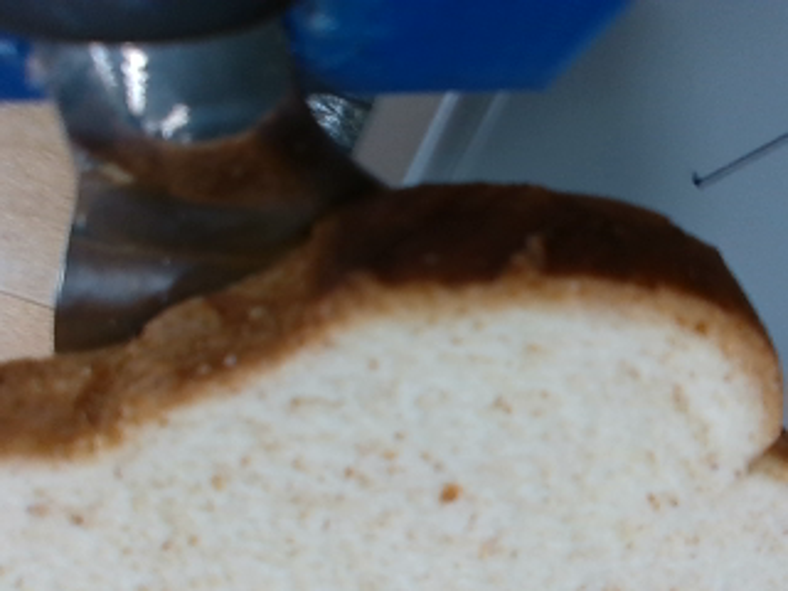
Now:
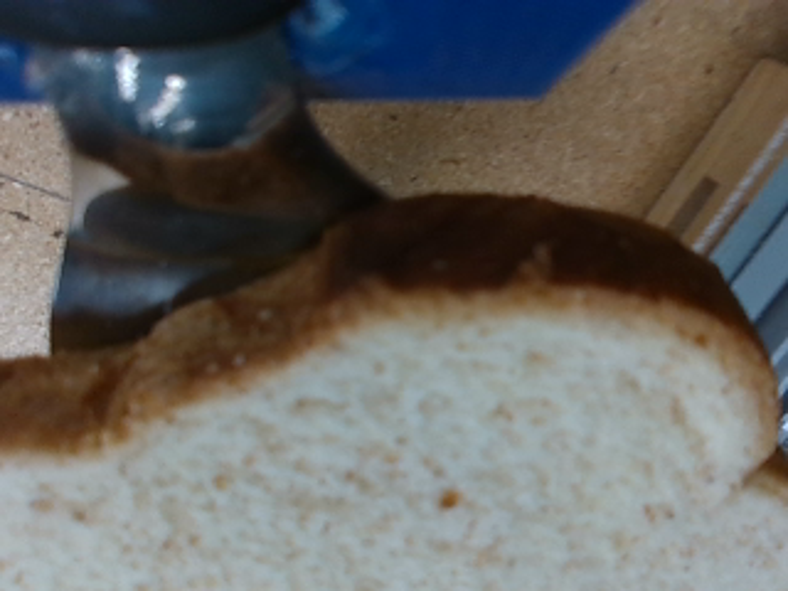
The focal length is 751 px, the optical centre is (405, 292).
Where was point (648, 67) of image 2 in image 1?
out of view
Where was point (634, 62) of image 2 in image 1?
out of view
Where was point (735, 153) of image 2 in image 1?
out of view
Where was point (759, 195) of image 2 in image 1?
out of view
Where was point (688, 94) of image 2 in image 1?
out of view
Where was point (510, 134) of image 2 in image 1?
out of view
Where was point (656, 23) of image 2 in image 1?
out of view
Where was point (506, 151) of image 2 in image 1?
out of view
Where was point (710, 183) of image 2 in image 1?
out of view
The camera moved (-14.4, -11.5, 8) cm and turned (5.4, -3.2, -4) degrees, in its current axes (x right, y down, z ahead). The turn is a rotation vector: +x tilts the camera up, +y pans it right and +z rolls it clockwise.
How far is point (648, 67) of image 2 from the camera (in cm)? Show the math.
In image 1: out of view, so can't triangulate
Depth by eye ≈ 26.1 cm
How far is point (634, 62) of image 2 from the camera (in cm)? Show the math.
In image 1: out of view, so can't triangulate
Depth by eye ≈ 25.9 cm
